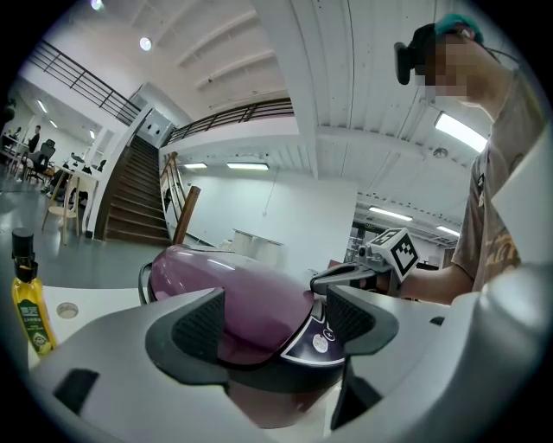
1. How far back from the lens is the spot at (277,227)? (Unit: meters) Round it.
Around 2.97 m.
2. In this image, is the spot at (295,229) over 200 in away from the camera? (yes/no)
No.
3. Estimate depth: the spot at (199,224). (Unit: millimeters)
Around 3788 mm.
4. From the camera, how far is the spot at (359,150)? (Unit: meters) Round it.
Around 1.85 m.
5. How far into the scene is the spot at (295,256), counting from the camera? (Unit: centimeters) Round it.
Around 271 cm.
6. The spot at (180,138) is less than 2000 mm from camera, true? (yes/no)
No.
